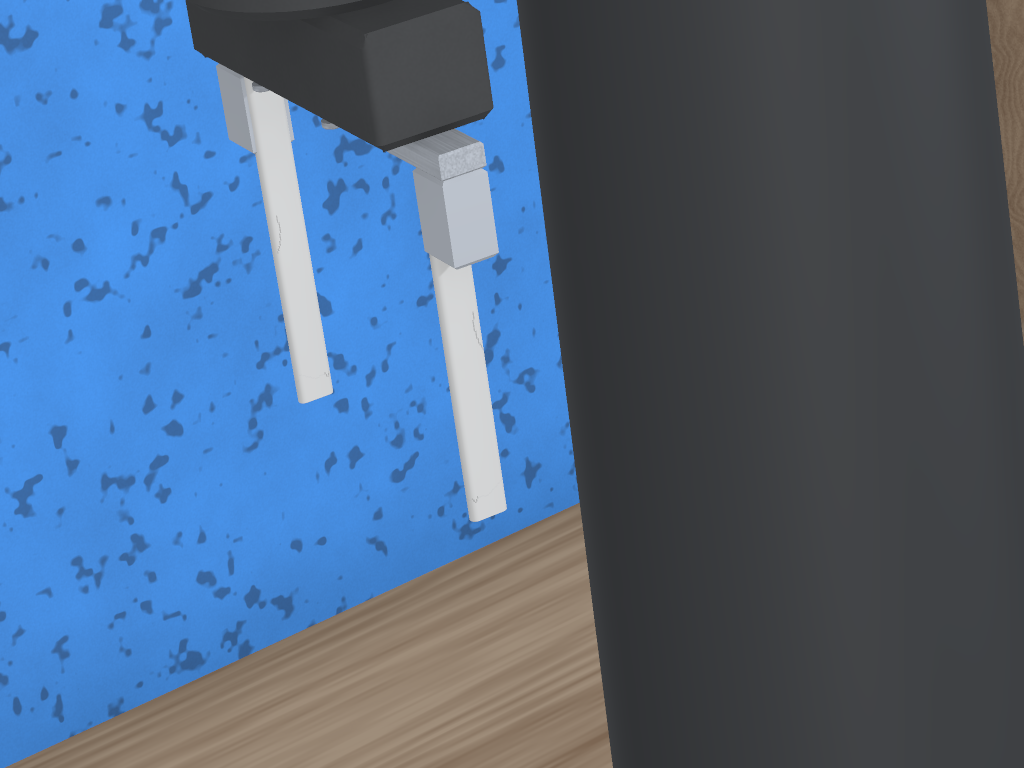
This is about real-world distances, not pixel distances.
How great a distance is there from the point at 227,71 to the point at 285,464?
0.896ft

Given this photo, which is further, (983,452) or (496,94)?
(496,94)

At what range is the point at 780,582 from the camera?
33.2 centimetres

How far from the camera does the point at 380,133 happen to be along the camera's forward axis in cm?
69.6

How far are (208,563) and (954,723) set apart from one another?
70.3cm

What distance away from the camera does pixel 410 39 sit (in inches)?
27.27

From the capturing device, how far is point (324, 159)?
1.02m

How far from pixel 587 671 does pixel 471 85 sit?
34.8 cm

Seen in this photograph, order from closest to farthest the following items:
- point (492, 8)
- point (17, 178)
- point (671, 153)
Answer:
1. point (671, 153)
2. point (17, 178)
3. point (492, 8)

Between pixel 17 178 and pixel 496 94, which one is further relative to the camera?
pixel 496 94

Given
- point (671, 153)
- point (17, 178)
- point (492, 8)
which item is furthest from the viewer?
point (492, 8)

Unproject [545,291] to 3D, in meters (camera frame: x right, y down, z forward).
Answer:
(0.011, -0.031, 1.095)

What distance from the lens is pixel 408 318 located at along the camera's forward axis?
1.06 metres

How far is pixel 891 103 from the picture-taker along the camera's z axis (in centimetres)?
32.8

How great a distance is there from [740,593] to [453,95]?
380 mm

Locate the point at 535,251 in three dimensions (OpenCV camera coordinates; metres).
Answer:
(0.008, -0.044, 1.087)

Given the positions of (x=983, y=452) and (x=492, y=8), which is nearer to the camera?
(x=983, y=452)

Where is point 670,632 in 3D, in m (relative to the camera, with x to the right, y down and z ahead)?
(0.016, 0.026, 0.339)

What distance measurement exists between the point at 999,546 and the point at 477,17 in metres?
0.38

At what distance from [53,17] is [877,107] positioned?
0.64m

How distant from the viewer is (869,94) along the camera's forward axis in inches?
12.87

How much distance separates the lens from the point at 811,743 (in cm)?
33.3

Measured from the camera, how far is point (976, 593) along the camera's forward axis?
0.34 meters
